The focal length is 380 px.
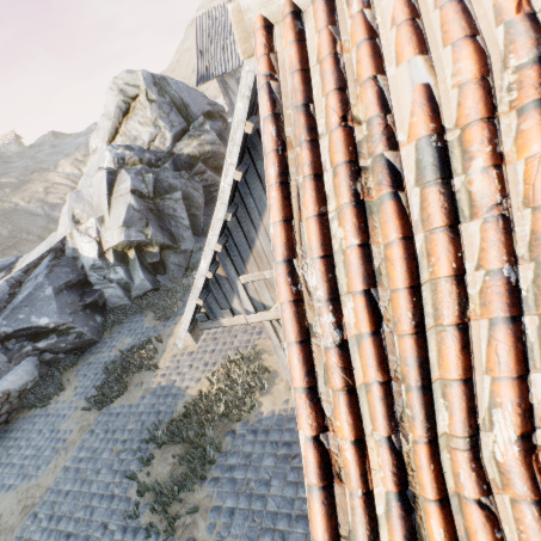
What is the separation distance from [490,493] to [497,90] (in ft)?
5.55

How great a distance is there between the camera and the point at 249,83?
3178 mm

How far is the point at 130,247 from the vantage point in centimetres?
1427

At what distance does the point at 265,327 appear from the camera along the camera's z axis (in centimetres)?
523

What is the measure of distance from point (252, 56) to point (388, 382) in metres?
2.40

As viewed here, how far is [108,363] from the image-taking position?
36.1ft

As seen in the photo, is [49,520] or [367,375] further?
[49,520]

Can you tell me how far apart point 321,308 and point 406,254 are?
46cm

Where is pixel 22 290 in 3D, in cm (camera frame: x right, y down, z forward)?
(-865, 72, 1278)

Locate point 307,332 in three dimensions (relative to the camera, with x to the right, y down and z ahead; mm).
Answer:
(182, 315, 1913)

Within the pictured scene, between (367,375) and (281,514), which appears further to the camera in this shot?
(281,514)

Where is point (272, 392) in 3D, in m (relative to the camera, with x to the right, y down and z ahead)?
(0.04, 2.59, 7.98)

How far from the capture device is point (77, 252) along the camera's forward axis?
48.7 feet

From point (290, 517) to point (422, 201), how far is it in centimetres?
560

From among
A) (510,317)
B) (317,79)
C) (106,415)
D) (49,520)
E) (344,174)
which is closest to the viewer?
(510,317)

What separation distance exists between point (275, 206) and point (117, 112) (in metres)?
17.1

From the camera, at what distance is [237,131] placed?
11.2 feet

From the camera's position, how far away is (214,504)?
6235 mm

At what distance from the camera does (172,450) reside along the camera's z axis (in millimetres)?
7557

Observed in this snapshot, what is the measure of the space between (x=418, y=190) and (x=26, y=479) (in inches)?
413

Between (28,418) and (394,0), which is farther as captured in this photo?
(28,418)

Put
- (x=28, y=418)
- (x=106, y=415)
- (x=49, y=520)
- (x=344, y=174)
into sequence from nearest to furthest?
1. (x=344, y=174)
2. (x=49, y=520)
3. (x=106, y=415)
4. (x=28, y=418)

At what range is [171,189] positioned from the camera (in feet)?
50.7
